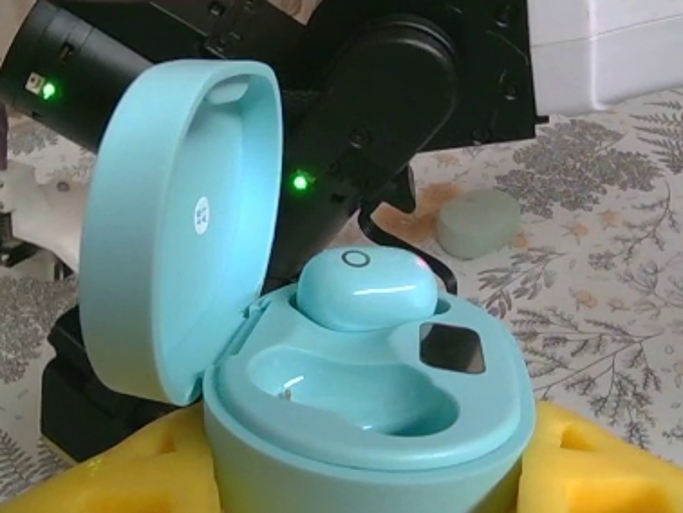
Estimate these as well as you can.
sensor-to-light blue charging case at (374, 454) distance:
69 mm.
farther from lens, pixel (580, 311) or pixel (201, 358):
Pixel (580, 311).
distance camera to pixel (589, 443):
80 mm.
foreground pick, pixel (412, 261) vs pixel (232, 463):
Pixel (232, 463).
